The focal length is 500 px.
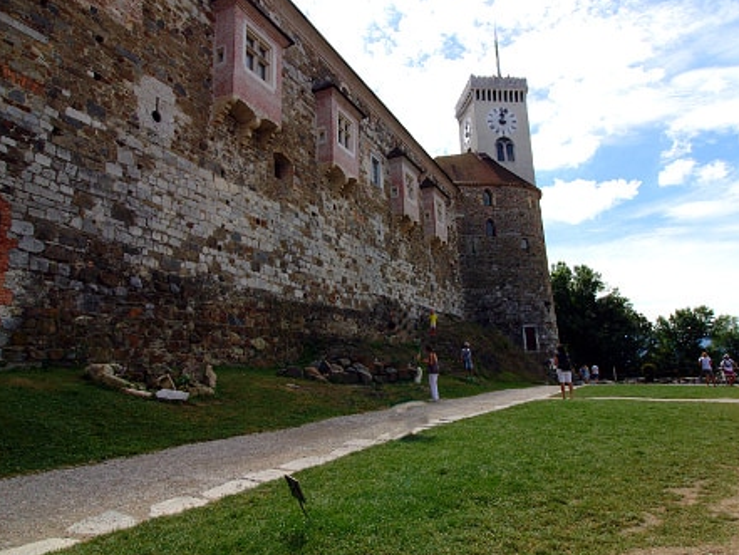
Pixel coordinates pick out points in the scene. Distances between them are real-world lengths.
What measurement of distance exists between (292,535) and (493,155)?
4657 centimetres

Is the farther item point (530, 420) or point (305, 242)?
point (305, 242)

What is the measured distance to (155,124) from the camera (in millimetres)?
12363

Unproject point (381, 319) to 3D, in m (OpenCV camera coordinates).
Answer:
(0.56, 1.90, 22.76)

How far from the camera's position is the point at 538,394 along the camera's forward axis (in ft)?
57.2

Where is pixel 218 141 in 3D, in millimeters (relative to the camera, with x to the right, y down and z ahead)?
(-4313, -3905, 14244)

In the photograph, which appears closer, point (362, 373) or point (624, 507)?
point (624, 507)

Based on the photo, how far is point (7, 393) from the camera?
752 cm

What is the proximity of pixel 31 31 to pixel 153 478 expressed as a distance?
30.6 ft

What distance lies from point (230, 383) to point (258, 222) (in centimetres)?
587

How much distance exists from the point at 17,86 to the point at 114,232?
3250mm

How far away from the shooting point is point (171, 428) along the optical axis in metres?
7.92

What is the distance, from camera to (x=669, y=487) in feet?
16.0

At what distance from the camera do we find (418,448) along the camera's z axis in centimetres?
689

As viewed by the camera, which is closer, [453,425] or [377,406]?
[453,425]

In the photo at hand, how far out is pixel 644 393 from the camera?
16.4 m

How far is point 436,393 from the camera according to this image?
1407 centimetres

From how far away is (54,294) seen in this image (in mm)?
9726

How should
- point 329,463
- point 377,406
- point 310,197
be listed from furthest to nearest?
point 310,197 → point 377,406 → point 329,463

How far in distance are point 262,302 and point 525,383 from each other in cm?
1604

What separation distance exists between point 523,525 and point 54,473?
5168mm

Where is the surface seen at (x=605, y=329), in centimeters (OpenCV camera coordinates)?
(2358, 514, 4918)

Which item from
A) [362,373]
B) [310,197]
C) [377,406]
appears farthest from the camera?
[310,197]
